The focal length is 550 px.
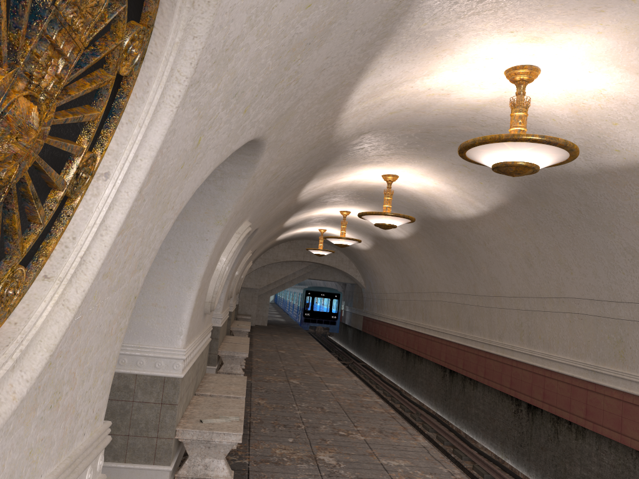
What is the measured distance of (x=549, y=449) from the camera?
914 cm

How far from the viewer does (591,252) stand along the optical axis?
761cm

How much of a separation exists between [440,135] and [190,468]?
482 centimetres

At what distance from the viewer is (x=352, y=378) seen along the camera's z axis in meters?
12.5

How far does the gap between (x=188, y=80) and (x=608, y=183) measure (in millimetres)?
6246

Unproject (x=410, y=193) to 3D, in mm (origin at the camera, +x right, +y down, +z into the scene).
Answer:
(1769, -906, 10779)

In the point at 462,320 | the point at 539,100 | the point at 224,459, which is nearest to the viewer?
the point at 224,459

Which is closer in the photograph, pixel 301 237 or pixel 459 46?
pixel 459 46

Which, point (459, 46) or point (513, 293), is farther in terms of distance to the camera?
point (513, 293)

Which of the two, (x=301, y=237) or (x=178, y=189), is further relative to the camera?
(x=301, y=237)

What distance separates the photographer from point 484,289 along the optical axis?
38.2 feet

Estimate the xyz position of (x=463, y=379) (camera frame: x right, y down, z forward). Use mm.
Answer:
(3386, 3298, 13028)

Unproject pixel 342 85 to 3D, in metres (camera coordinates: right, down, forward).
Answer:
(0.17, -1.13, 4.07)

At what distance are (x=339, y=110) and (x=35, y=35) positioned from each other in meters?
4.16

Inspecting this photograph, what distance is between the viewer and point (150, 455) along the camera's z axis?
493cm

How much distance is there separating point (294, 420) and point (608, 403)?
437 centimetres

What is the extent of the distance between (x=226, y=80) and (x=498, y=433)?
10.7 metres

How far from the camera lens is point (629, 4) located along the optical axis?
3733 mm

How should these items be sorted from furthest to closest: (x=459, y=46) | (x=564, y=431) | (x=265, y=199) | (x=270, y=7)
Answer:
(x=564, y=431) > (x=265, y=199) > (x=459, y=46) > (x=270, y=7)

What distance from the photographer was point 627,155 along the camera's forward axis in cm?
575

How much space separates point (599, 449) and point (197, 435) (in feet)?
19.5

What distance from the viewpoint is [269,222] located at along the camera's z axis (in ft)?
35.9

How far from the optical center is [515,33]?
4.19 meters
